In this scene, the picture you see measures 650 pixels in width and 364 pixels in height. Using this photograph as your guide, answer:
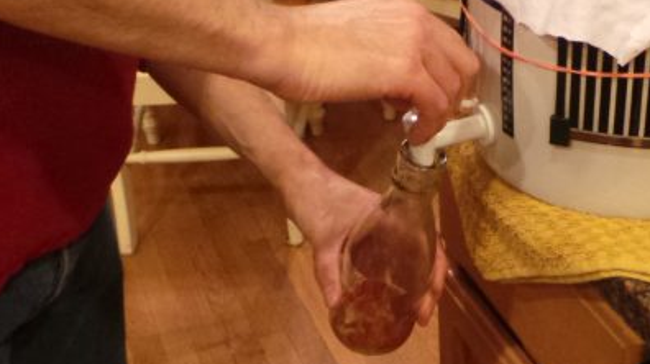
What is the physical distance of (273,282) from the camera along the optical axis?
200cm

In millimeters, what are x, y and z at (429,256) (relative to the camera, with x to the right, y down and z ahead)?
(81, 58, 762)

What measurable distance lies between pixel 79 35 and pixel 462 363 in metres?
0.59

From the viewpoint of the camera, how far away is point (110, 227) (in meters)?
0.94

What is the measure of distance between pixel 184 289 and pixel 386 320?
1.25 metres

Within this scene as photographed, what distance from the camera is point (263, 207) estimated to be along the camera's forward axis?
2.22m

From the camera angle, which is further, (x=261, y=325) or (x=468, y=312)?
(x=261, y=325)

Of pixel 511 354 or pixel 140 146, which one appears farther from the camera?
pixel 140 146

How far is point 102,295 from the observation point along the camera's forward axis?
0.89 meters

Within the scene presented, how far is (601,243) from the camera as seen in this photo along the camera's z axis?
640 mm

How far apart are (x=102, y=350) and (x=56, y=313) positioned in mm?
109

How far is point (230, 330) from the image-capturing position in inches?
74.5

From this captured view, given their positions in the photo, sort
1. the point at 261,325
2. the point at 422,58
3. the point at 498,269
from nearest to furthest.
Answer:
the point at 422,58, the point at 498,269, the point at 261,325

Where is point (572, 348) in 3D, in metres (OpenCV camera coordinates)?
(0.18, 0.12, 0.72)

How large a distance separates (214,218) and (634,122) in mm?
1662

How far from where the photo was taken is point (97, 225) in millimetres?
867

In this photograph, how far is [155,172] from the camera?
2.39 m

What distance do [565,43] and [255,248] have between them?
5.09 feet

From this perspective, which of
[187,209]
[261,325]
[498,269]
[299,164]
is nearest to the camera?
[498,269]

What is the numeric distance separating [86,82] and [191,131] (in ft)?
5.95

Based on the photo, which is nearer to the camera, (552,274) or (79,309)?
(552,274)

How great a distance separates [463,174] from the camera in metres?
0.78

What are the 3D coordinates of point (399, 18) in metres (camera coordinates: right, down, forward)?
(0.05, -0.10, 0.59)
